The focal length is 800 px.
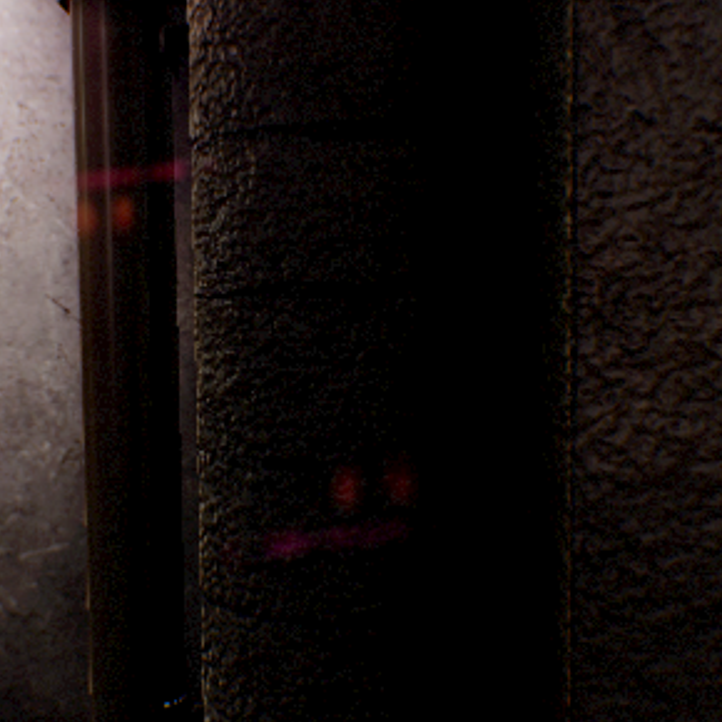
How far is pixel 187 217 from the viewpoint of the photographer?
4120 millimetres

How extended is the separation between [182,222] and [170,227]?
143cm

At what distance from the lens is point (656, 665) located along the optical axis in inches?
63.6

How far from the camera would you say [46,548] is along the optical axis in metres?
4.22

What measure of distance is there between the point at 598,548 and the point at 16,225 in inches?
140

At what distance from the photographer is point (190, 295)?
416 centimetres

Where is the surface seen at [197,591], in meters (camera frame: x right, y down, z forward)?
(-0.93, 1.26, 4.32)

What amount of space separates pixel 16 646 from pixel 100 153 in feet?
10.8

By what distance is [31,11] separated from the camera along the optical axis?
394cm

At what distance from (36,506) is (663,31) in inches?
151

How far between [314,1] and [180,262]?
249 cm

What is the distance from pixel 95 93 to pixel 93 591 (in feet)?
4.74

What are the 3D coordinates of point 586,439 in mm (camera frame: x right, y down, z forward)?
(390, 141, 1567)

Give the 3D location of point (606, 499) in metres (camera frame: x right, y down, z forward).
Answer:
(0.43, 0.25, 1.58)

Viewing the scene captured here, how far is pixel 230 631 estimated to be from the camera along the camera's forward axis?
6.66ft

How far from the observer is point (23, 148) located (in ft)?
13.2

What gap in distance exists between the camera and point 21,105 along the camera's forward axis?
3990 mm

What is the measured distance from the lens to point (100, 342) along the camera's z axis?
218cm
